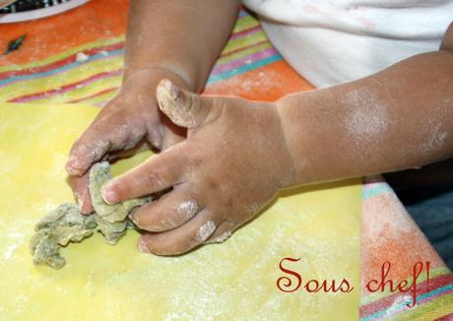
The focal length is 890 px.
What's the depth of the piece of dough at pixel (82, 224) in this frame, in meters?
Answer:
about 0.473 meters
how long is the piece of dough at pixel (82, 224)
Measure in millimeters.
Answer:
about 69 millimeters
